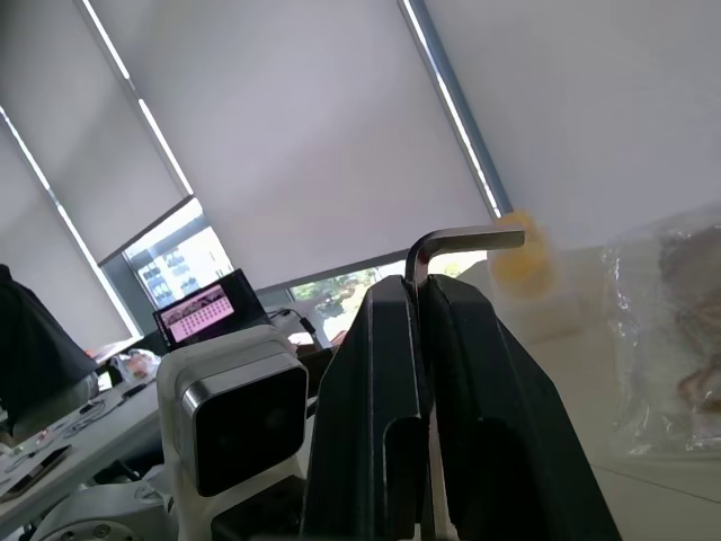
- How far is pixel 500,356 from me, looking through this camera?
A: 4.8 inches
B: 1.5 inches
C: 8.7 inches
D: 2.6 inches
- D
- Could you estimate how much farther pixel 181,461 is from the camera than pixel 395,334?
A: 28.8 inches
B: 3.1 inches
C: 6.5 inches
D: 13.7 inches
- B
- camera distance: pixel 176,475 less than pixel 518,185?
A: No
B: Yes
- B
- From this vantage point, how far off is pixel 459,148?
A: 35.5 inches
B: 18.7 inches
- A
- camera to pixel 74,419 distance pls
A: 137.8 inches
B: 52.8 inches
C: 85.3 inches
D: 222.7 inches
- B
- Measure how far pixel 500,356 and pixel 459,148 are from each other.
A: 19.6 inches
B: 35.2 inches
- B
